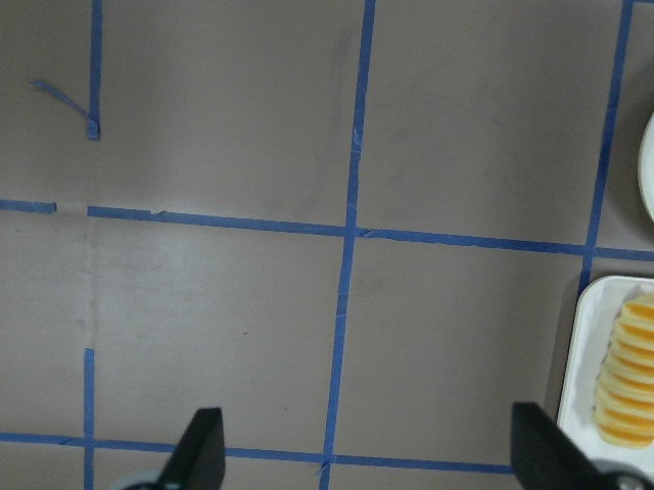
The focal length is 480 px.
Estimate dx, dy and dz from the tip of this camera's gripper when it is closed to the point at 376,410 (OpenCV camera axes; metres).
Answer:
(0.037, 0.114, 0.330)

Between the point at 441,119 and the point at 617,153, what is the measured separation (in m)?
0.174

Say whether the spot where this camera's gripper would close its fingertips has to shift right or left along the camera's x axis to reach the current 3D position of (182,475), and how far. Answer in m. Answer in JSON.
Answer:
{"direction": "left", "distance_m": 0.046}

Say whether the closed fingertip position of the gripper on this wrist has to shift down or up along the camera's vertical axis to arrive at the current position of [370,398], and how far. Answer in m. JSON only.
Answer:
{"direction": "down", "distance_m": 0.100}

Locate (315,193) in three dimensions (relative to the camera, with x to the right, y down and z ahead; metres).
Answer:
(-0.013, -0.049, 0.454)

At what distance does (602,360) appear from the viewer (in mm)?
485

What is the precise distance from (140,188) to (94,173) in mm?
44

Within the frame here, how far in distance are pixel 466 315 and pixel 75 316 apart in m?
0.388

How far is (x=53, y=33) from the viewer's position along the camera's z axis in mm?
425

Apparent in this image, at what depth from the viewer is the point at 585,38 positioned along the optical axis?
0.437 m

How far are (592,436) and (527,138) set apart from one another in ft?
1.048

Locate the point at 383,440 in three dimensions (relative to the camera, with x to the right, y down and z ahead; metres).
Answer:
(0.057, 0.204, 0.496)

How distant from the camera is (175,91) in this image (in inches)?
17.15

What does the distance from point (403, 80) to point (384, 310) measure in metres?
0.221

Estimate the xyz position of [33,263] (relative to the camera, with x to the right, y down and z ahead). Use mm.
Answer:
(-286, 18, 458)

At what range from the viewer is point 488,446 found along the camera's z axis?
1.640 feet

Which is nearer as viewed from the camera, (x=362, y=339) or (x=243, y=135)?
(x=243, y=135)

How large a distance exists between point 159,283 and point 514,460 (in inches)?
15.36

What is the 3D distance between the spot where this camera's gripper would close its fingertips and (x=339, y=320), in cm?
31.5

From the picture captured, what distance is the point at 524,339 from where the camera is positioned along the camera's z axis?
482mm

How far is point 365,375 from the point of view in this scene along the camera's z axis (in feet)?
1.588

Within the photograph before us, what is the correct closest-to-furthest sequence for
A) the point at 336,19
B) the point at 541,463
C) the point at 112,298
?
the point at 541,463, the point at 336,19, the point at 112,298

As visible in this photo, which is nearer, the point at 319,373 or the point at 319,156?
the point at 319,156

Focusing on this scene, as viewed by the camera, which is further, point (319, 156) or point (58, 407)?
point (58, 407)

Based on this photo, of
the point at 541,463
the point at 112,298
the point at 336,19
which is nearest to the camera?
the point at 541,463

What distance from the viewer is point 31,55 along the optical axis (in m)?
0.428

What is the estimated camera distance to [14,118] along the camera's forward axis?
43.6cm
